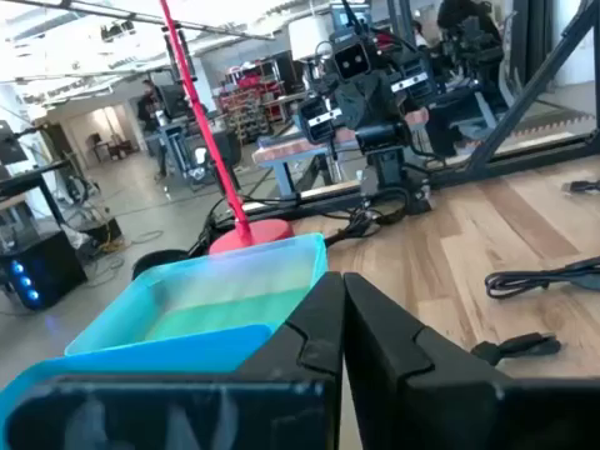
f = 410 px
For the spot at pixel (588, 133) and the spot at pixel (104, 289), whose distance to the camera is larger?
It's the spot at pixel (104, 289).

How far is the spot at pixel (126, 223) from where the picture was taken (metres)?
That's 5.15 meters.

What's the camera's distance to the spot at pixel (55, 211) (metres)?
The depth is 4.20 meters.

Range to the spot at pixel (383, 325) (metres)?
0.07 meters, roughly.

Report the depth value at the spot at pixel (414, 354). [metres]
Around 0.06 meters.

